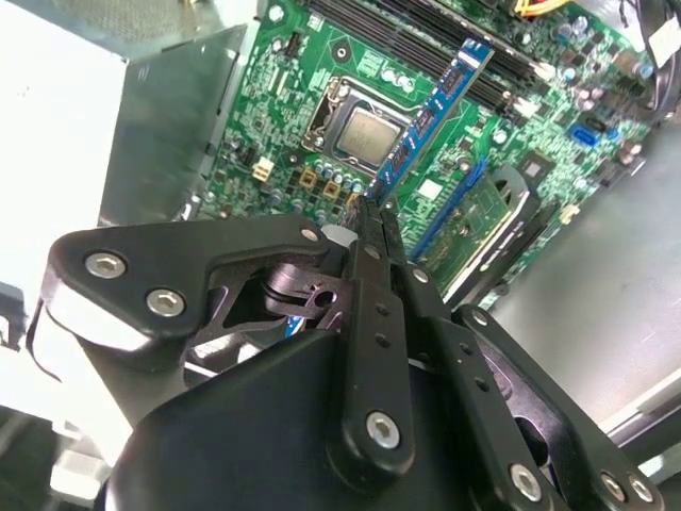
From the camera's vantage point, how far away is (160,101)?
169mm

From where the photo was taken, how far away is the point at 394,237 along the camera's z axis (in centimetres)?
14.9

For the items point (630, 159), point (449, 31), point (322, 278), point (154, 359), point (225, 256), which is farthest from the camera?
point (630, 159)

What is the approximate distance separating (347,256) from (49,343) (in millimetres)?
77

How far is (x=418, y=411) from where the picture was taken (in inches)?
3.25

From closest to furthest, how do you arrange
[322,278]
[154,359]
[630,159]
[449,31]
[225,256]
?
[154,359], [225,256], [322,278], [449,31], [630,159]

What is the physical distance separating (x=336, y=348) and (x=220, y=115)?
24.1 centimetres

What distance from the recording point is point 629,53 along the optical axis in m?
0.240

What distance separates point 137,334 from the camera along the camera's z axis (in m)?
0.067

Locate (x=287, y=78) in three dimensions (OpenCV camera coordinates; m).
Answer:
(-0.032, -0.109, 0.263)

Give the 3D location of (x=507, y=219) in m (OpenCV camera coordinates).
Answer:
(0.091, -0.017, 0.227)

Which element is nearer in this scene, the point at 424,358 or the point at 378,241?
the point at 424,358

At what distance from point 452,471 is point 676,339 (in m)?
0.174

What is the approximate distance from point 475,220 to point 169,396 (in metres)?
0.216

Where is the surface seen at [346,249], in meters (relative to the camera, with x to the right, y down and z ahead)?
(0.002, -0.001, 0.131)

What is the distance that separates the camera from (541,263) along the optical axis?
1.032ft

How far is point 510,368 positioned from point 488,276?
0.224 m

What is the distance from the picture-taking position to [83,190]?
15.3 centimetres

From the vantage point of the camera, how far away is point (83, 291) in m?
0.068

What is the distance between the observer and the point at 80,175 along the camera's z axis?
15.0cm

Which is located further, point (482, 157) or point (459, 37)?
point (482, 157)

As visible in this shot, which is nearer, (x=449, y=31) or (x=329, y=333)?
(x=329, y=333)

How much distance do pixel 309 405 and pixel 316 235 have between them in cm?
5.6
